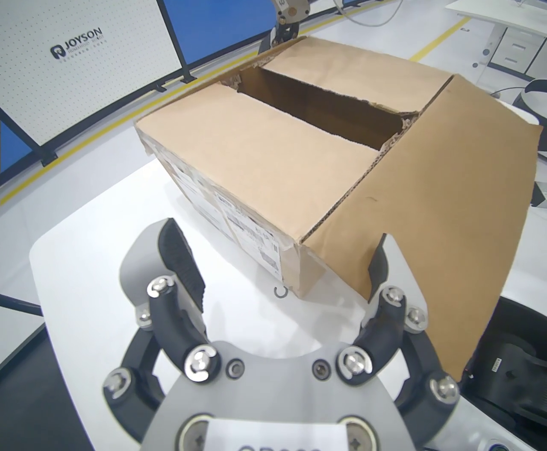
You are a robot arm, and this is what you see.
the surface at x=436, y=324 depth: 12 centimeters
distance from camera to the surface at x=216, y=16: 191 centimeters
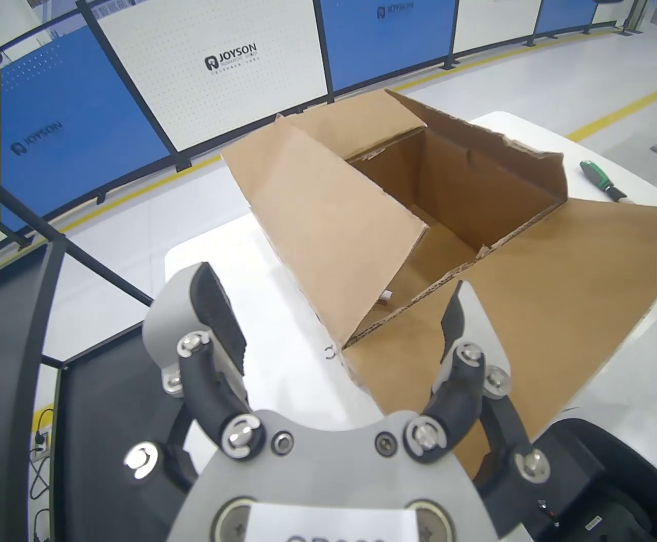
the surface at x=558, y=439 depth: 53 centimeters
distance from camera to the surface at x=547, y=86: 205 centimeters
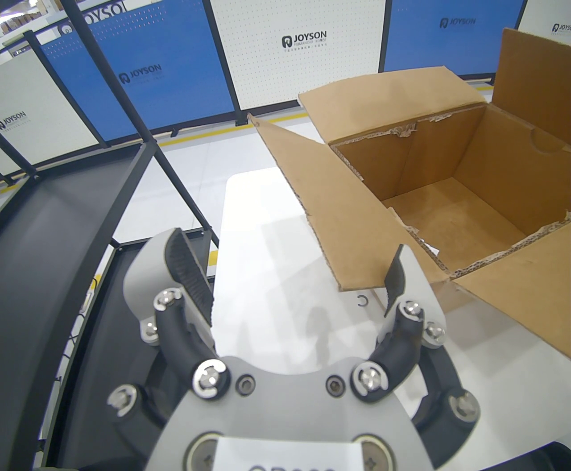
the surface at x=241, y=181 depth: 54 centimeters
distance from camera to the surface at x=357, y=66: 201 centimeters
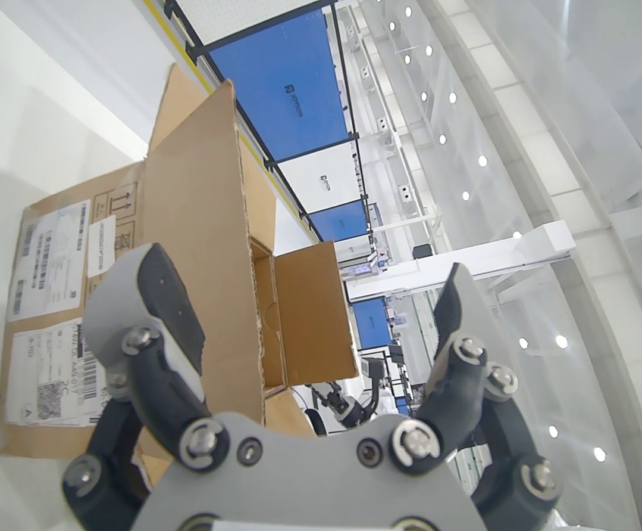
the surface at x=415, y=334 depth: 653 centimeters
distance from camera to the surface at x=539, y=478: 7 centimeters
